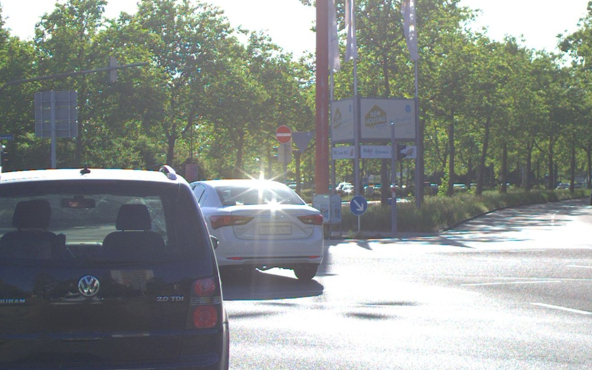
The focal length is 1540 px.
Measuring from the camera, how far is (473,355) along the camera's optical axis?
13308 mm

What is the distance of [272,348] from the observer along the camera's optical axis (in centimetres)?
1394

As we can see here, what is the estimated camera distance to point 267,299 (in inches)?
758

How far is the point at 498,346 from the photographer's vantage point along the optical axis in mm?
13812

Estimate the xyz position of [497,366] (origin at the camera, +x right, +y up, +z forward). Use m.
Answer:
(1.65, -1.47, 12.53)

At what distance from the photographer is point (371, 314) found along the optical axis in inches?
672

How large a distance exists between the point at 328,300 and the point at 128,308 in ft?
35.8

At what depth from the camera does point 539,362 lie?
12.8 m

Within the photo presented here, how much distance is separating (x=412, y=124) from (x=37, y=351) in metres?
48.5

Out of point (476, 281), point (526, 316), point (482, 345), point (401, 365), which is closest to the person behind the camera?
point (401, 365)

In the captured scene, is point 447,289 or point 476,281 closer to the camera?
point 447,289

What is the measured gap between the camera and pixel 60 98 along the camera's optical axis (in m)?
65.9

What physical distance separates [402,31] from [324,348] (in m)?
46.9

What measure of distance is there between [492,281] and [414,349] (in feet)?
28.9

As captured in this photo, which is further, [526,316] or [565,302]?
[565,302]

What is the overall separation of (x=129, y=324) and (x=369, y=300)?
1083 centimetres

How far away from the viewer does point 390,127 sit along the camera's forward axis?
182 ft

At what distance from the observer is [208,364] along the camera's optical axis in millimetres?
8415

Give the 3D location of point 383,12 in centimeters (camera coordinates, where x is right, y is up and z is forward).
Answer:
(341, 667, 6013)

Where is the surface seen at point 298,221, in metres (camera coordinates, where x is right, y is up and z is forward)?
(0.04, -0.49, 20.89)

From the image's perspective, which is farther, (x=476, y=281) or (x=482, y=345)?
(x=476, y=281)

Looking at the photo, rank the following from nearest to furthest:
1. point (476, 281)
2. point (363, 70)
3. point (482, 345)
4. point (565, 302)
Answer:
point (482, 345) → point (565, 302) → point (476, 281) → point (363, 70)

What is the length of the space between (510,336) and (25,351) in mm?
7640
